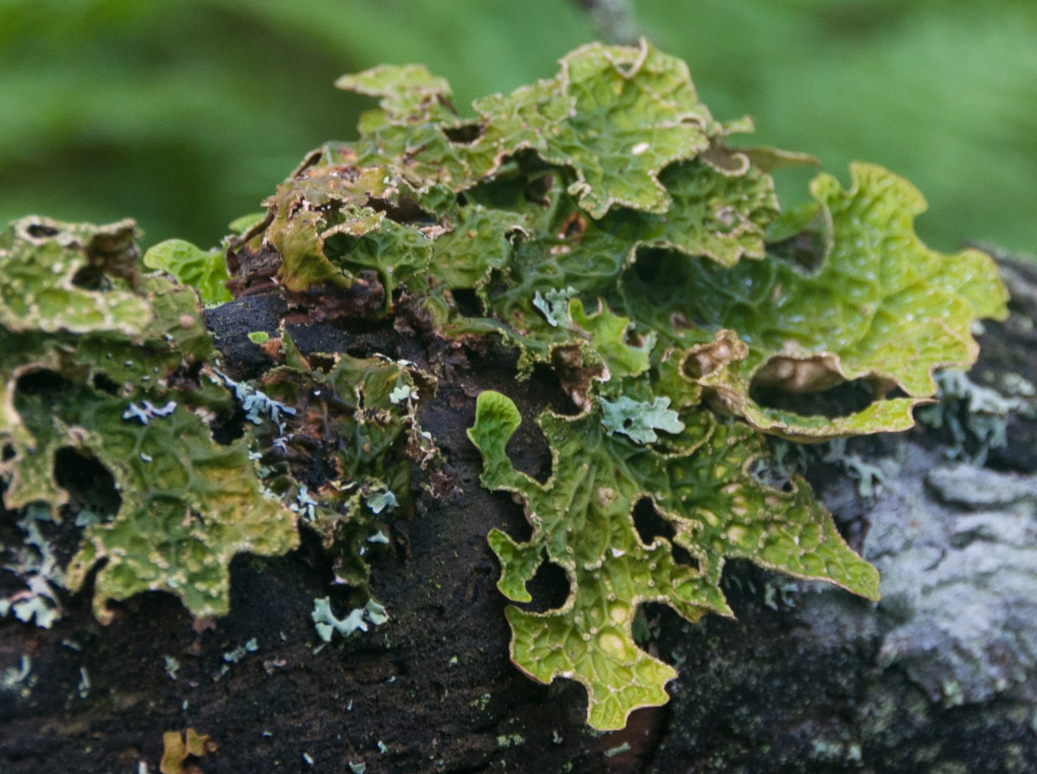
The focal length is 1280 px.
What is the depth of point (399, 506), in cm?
15.6
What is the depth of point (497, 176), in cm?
18.6
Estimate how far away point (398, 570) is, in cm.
15.7
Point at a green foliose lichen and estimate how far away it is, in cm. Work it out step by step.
Position in the image: (537, 274)
Edge pixels: (7, 390), (1002, 310)
Span in the image = √((1002 - 7)² + (390 - 310)²) = 998 px
Actual span ≈ 13.5 cm
Depth = focal length × actual span / span in the image = 1280 × 13.5 / 998 = 17.3 cm
